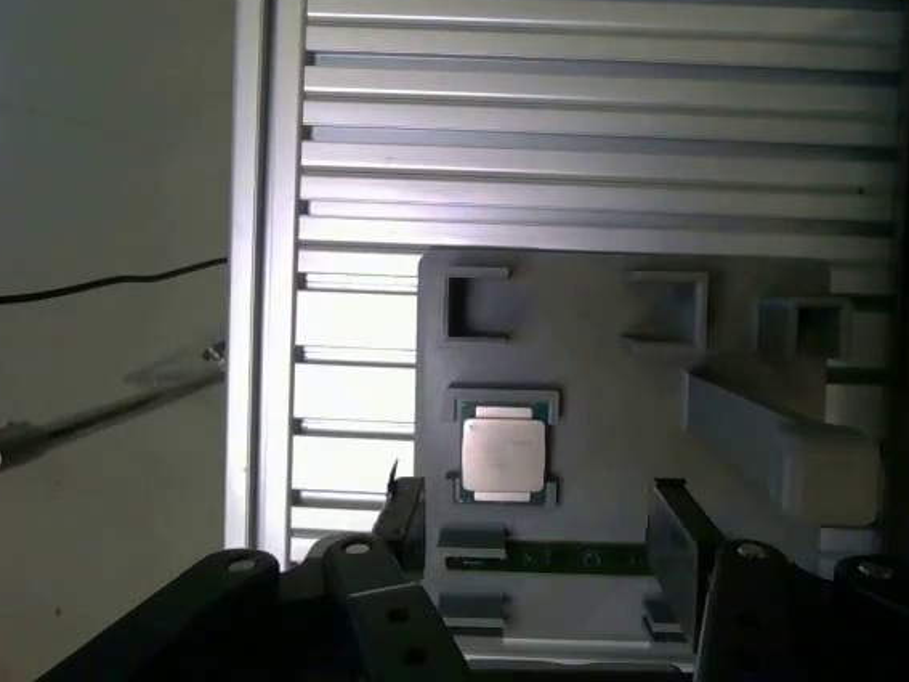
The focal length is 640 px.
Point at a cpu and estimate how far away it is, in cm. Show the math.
Position in the image: (504, 454)
Endpoints: (504, 406), (504, 503)
Size in the image = 503 - 406 = 97 px
True size ≈ 5.0 cm
Distance from the camera = focal length × true size / size in the image = 640 × 5.0 / 97 = 33.0 cm
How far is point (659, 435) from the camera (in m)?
0.336
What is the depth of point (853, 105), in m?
0.334
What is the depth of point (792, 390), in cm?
33.6
